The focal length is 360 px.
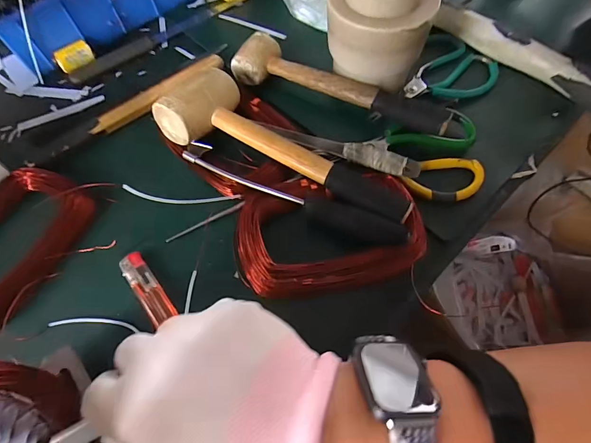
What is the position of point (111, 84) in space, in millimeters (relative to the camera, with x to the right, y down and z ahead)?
(-250, -186, 488)

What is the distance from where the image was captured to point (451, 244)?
0.362m

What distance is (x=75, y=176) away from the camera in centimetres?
41.1

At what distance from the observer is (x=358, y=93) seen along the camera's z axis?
0.405m

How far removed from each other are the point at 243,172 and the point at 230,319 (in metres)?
0.231

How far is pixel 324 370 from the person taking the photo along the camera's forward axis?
0.180m

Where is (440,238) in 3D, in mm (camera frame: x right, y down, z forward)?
(147, 17, 364)

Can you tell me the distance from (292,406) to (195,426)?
42mm

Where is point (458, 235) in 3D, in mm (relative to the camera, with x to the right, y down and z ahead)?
(165, 14, 363)

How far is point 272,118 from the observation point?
16.85 inches

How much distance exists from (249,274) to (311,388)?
0.182m

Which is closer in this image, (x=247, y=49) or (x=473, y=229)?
(x=473, y=229)

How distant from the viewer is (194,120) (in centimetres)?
38.2

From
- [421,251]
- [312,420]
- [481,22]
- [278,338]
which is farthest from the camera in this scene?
[481,22]

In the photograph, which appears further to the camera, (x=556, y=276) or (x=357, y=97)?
(x=556, y=276)

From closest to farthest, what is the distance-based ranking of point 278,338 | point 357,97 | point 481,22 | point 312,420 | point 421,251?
point 312,420 → point 278,338 → point 421,251 → point 357,97 → point 481,22

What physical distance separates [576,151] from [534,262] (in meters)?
0.278

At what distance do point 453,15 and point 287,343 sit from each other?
0.486m

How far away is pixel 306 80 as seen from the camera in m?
0.422

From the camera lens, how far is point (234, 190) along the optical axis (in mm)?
385

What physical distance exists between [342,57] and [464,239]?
23.7 cm

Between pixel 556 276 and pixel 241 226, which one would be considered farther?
pixel 556 276

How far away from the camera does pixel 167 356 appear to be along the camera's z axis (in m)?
0.166
